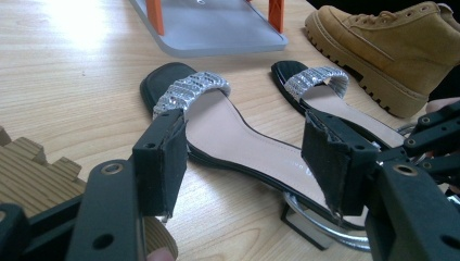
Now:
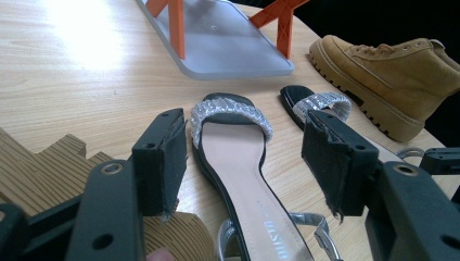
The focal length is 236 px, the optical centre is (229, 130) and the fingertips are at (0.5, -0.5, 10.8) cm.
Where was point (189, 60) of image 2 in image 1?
[171, 37]
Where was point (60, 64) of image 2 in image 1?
[18, 44]
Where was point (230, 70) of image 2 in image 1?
[216, 46]
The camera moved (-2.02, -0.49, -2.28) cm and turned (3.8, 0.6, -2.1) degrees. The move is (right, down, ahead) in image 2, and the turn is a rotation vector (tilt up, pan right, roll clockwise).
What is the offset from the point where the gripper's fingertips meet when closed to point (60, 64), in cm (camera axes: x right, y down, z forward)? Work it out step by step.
Match in image 1: (18, 44)
Lens distortion: small
Corrected for the turn = (18, 44) rotated by (-3.8, -0.6, 2.1) degrees = (21, 53)
Disparity in x = 21 - 60 = -39 px
Pixels from centre = 21 - 229 = -208 px
Depth = (focal length * move right - pixels from centre * move ahead) / disparity = (236 * (-2.02) - (-208) * (-2.28)) / (-39) = (-476.72 - 474.24) / (-39) = -950.96 / (-39) = 24.4 cm
Right of the camera ≈ -17.7 cm
Down from the camera ≈ -6.9 cm
Offset = (right, down, depth) - fingertips = (-17.7, -6.9, 24.4) - (0.5, -0.5, 10.8) = (-18.2, -6.4, 13.6) cm
Between the fingers? no
